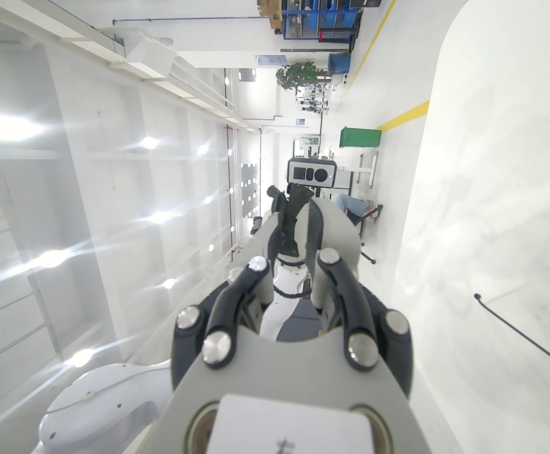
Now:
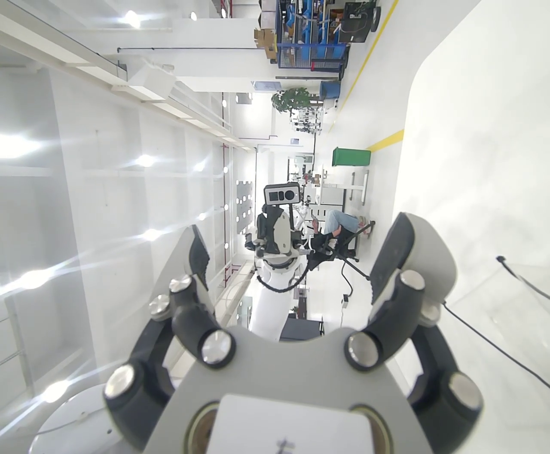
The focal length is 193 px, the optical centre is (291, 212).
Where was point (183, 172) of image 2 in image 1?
[187, 155]
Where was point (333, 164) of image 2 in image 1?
[341, 145]
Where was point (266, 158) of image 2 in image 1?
[271, 140]
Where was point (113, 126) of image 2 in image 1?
[114, 107]
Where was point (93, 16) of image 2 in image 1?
out of view
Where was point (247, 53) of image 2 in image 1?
[250, 22]
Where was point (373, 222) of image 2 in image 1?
[380, 205]
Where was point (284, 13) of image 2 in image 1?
out of view
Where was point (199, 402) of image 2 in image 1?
on the gripper
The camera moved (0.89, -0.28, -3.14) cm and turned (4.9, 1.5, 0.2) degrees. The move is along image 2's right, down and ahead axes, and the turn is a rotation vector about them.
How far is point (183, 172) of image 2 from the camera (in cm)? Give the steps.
Match in image 1: (187, 155)
Lens distortion: small
Corrected for the turn = (187, 155) rotated by (-4.9, -1.5, -0.2) degrees = (183, 172)
Shift in x = 183 - 183 = 0 px, too small to triangulate
Depth by eye ≈ 541.1 cm
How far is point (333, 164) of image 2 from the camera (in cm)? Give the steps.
Match in image 1: (341, 145)
Lens distortion: small
Corrected for the turn = (341, 145) rotated by (-4.9, -1.5, -0.2) degrees = (334, 163)
Shift in x = 334 - 333 = 1 px, too small to triangulate
Depth by eye ≈ 262.6 cm
